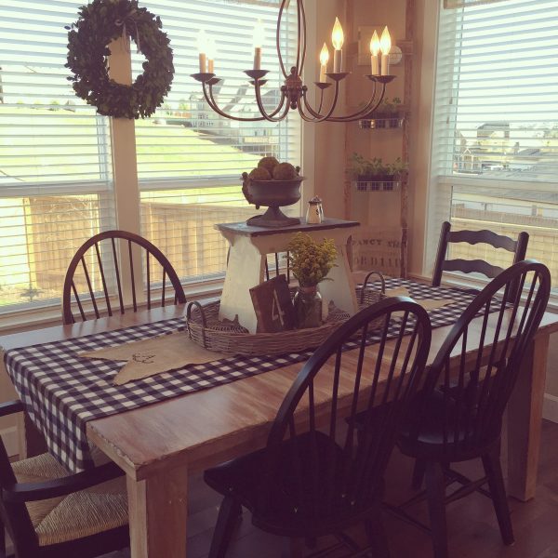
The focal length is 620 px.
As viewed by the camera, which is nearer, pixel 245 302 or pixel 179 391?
pixel 179 391

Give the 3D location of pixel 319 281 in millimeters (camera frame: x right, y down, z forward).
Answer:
(125, 7, 1928)

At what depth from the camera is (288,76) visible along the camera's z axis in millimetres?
1787

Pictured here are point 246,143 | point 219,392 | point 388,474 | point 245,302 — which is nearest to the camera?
point 219,392

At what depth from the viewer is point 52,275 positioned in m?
2.86

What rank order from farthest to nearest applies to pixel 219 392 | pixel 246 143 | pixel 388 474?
pixel 246 143
pixel 388 474
pixel 219 392

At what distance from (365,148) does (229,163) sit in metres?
0.88

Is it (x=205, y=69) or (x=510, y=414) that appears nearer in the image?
(x=205, y=69)

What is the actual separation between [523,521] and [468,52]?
230 cm

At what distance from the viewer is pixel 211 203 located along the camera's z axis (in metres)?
3.38

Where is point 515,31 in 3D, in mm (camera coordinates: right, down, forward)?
(1155, -1210, 3037)

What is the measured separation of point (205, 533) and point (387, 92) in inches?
102

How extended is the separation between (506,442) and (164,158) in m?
2.16

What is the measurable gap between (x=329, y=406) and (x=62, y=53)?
2.06 meters

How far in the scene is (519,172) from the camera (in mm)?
3133

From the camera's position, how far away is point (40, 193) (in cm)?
277

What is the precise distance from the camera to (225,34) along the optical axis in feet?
10.6

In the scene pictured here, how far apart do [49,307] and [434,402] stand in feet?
5.79

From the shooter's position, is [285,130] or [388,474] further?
[285,130]

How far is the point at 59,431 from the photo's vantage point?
1.53 meters

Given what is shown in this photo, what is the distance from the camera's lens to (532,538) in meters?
2.18

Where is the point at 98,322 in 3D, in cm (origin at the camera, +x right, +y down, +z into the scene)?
(-65, 15, 222)

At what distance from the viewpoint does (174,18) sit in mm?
3020
